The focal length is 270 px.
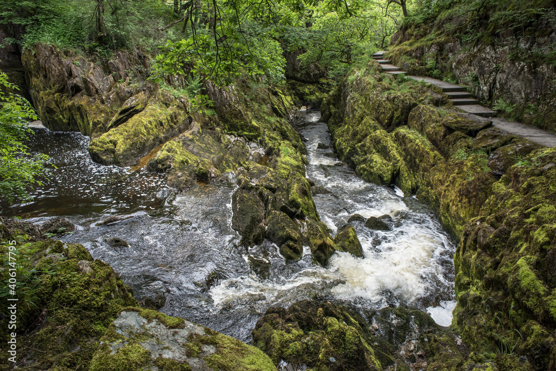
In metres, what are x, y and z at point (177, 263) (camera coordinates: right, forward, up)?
(-2.31, 6.10, -1.80)

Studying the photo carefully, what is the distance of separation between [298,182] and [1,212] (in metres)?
8.60

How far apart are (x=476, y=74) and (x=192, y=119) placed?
12247 millimetres

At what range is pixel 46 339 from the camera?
7.71 feet

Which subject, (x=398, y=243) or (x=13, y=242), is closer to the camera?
(x=13, y=242)

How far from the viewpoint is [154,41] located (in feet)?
51.2

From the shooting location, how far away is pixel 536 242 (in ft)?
12.7

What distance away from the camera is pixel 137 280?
17.9 feet

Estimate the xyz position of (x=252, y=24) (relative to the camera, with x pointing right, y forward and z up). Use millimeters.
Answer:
(-1522, 15961, 9667)

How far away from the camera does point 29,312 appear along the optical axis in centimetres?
249

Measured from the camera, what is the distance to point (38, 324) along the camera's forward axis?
2475 millimetres

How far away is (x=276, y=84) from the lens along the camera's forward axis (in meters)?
22.3

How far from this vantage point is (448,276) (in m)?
6.36

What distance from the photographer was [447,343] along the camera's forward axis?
400cm

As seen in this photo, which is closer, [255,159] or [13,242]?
[13,242]

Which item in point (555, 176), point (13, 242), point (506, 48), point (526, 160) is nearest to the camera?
point (13, 242)

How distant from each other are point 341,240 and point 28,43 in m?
19.0

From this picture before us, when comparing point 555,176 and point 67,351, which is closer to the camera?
point 67,351

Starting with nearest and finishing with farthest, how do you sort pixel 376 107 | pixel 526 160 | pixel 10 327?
1. pixel 10 327
2. pixel 526 160
3. pixel 376 107

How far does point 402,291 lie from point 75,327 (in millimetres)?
5927

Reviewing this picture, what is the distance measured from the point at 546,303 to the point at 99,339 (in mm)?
5045

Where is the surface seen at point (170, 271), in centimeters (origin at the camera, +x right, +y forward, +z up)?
(-237, 585, -190)

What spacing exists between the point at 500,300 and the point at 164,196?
865cm
